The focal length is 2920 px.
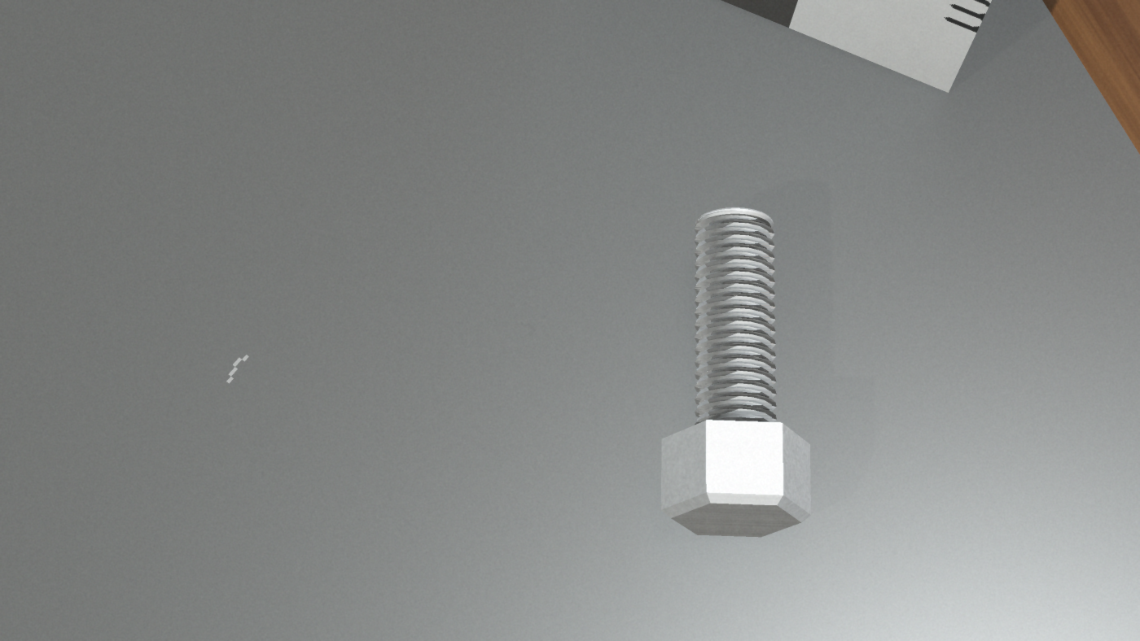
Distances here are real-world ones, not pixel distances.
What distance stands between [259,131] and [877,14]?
12.7cm

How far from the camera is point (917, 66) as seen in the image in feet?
1.97

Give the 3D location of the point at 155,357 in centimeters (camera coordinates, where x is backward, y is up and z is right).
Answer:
(-57.2, -0.7, -8.1)

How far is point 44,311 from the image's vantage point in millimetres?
573

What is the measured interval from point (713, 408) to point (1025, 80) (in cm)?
10.6

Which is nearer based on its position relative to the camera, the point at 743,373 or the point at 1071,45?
the point at 743,373

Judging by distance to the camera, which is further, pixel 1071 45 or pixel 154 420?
pixel 1071 45

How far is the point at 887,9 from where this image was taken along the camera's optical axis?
1.912ft

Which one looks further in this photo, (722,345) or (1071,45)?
(1071,45)

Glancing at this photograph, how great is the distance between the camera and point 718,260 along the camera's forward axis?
567 millimetres

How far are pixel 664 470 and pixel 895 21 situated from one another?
0.10 m

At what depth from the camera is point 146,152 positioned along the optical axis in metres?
0.59

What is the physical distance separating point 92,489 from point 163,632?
0.03 meters

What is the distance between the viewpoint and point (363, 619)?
1.827ft

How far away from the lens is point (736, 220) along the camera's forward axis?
0.57 m

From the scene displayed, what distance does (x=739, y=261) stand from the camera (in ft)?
1.86

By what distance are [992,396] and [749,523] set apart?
60 mm

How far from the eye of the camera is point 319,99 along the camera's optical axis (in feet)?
1.95

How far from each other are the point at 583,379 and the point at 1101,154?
4.70 inches

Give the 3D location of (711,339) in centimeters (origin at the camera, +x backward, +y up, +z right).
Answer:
(-56.4, -0.4, 2.7)

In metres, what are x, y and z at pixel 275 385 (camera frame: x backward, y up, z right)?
(-0.572, -0.013, -0.058)
